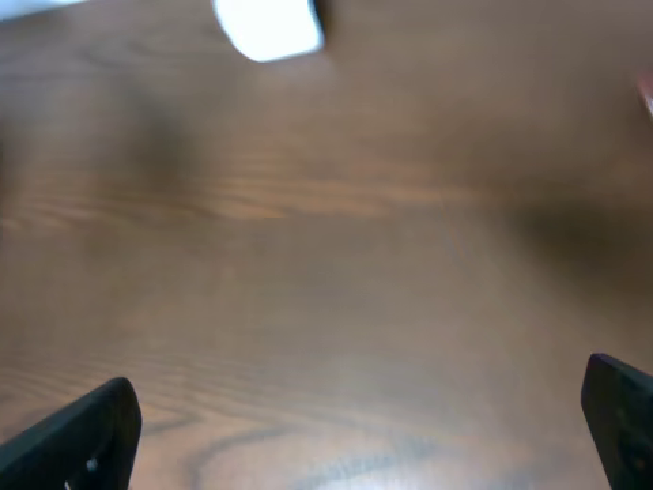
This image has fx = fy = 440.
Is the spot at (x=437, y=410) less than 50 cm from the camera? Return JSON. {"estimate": true}
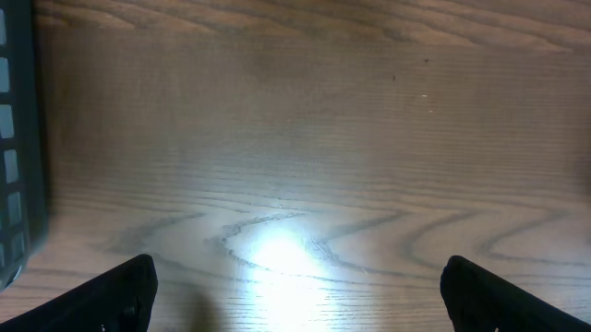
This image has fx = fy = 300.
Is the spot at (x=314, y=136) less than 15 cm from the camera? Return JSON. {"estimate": false}
